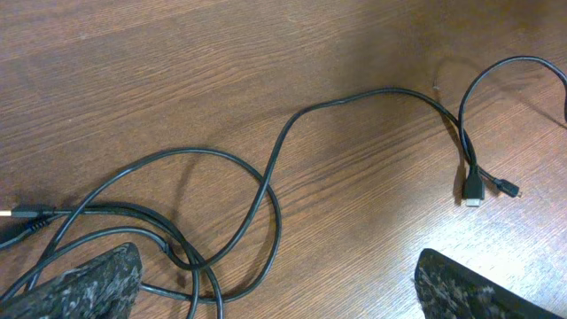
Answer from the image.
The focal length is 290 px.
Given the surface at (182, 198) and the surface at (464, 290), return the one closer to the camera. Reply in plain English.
When the surface at (182, 198) and the surface at (464, 290) are compared by distance to the camera, the closer is the surface at (464, 290).
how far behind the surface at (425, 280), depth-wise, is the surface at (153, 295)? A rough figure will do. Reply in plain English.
The range offset of the surface at (153, 295) beyond the surface at (425, 280) is 16 cm.
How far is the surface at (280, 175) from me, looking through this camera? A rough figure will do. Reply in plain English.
The photo places the surface at (280, 175) at a depth of 31 cm.
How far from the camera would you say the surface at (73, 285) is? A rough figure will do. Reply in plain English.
The distance between the lens and the surface at (73, 285) is 6 cm.
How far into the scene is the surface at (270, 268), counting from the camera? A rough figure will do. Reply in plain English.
Looking through the camera, the surface at (270, 268) is about 28 cm away.
